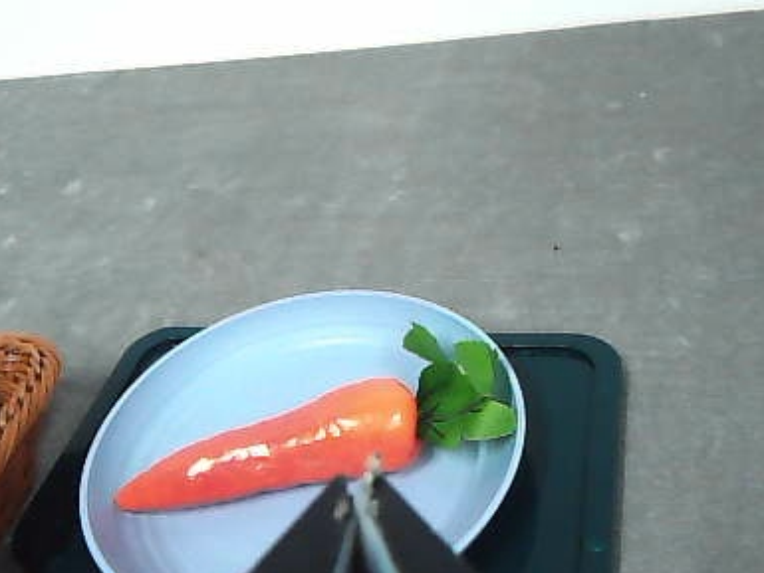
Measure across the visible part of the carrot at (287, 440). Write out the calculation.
Actual size ≈ 12.1 cm
Opposite edges: (147, 467), (417, 417)
Size in the image = √((417 − 147)² + (467 − 417)²) = 275 px
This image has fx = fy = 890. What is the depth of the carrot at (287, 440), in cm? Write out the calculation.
Depth = focal length × actual size ÷ size in the image = 890 × 12.1 ÷ 275 = 39.2 cm
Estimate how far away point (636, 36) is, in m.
0.679
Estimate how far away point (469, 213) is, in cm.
55.2
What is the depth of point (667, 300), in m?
0.458
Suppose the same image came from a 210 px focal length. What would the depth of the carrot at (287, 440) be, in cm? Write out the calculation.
Depth = focal length × actual size ÷ size in the image = 210 × 12.1 ÷ 275 = 9.2 cm
